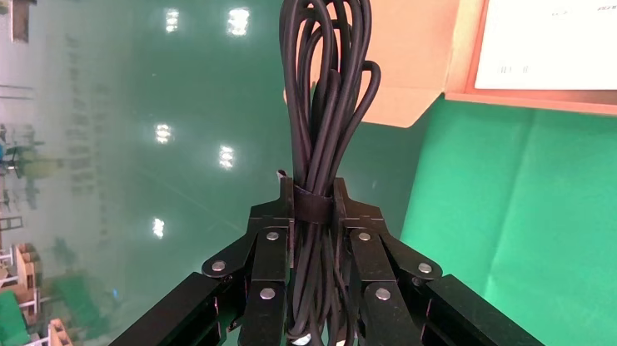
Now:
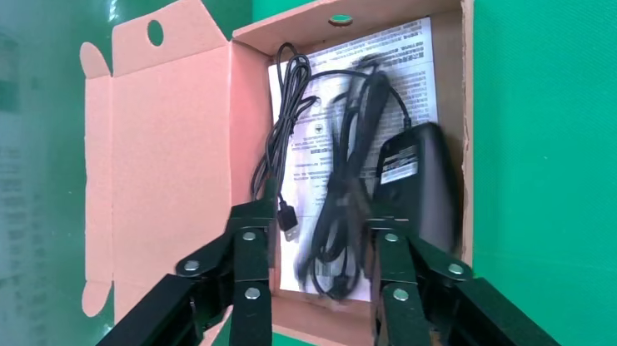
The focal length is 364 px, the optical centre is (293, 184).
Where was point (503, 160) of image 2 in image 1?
out of view
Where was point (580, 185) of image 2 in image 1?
out of view
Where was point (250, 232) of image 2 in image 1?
on the gripper
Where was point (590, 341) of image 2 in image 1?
out of view
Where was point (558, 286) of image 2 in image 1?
out of view
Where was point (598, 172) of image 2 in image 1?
out of view
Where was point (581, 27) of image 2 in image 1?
out of view
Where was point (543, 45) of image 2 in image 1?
out of view
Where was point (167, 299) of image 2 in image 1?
on the gripper
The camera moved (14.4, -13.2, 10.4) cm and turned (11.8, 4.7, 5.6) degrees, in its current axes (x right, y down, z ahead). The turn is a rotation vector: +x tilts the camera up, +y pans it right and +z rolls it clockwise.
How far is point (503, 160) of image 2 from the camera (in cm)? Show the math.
In image 1: out of view, so can't triangulate
Estimated depth ≈ 23.4 cm
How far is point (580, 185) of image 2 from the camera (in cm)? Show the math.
In image 1: out of view, so can't triangulate
Estimated depth ≈ 21.1 cm
